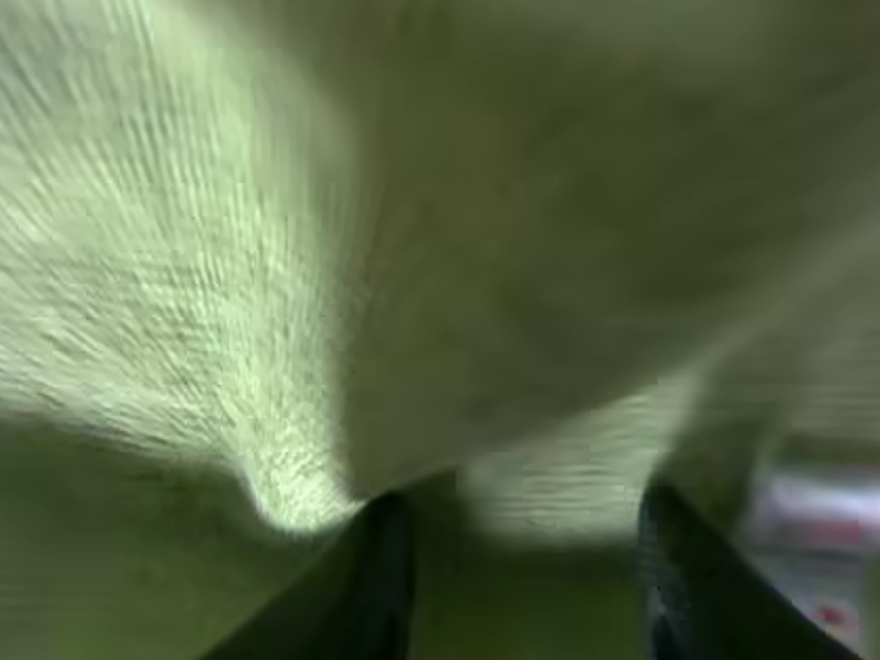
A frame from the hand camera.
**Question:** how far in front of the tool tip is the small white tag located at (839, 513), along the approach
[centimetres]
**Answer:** 0.8 cm

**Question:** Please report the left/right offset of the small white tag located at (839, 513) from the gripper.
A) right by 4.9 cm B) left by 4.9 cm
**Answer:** A

